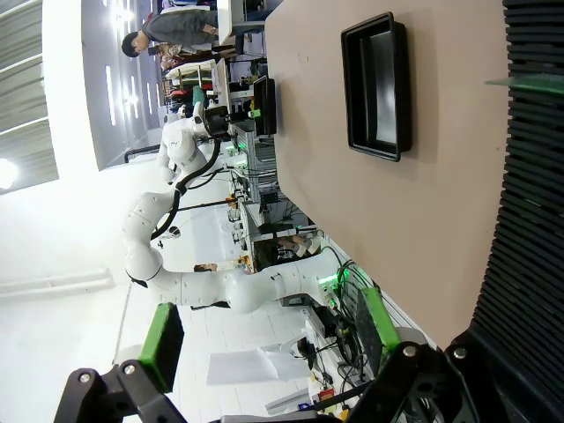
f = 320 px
Assess if pixel (x=247, y=281) is at a larger distance from the camera than the long black ribbed rack seen at (x=533, y=219). Return a boolean.
true
Estimate the camera's range to pixel (x=30, y=359). No need to be exact.
2.7 m
Say which is more distant from the camera: pixel (x=83, y=292) or pixel (x=252, y=203).
pixel (x=83, y=292)
Let me know the depth of pixel (x=122, y=70). No need to be exact.
4.7 m
At what distance from the camera does pixel (x=114, y=122) appear? No need to be exact.
4.3 m
Camera-to-pixel (x=196, y=363) range? No need to be exact.
2.9 m
